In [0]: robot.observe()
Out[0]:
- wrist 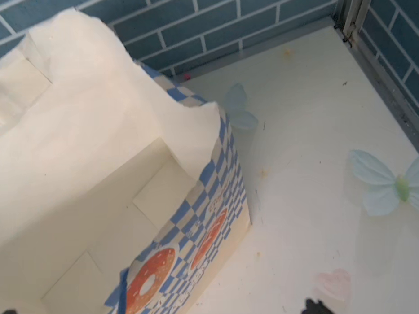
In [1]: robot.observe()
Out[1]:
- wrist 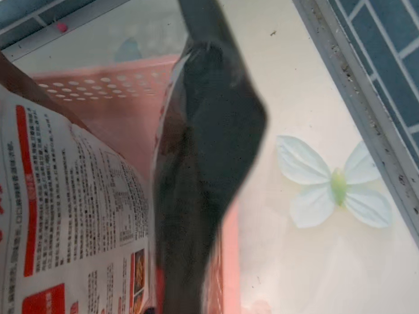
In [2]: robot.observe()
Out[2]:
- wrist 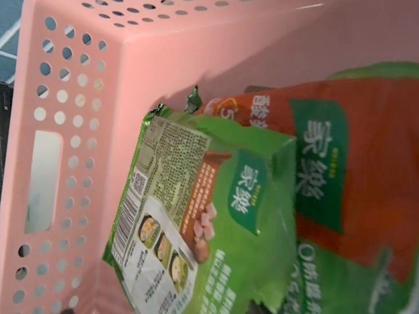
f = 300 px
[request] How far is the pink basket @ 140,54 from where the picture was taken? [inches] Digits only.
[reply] 9.6
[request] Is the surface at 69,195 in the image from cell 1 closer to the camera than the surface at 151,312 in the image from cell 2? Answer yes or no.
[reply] Yes
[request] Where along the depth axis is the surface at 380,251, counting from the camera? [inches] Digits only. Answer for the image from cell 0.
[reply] 15.7
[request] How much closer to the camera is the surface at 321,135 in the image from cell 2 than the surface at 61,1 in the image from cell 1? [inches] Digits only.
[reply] 7.8
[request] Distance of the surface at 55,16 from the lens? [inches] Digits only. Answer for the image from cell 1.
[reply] 13.2
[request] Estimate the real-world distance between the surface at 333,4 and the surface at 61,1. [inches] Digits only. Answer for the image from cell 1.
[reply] 12.5
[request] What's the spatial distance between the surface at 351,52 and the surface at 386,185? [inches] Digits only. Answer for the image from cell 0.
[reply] 7.9
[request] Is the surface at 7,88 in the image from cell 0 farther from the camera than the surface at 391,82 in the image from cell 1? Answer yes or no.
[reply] No
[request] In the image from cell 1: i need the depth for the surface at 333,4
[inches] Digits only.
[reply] 15.0
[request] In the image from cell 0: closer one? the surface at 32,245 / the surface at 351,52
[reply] surface at 32,245
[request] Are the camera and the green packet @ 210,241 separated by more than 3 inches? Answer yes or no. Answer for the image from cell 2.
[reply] Yes
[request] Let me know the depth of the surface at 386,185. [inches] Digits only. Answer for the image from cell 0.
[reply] 16.9
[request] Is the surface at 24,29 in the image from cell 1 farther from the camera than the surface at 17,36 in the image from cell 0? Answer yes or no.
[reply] No
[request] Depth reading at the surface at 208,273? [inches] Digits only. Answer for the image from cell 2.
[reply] 5.6
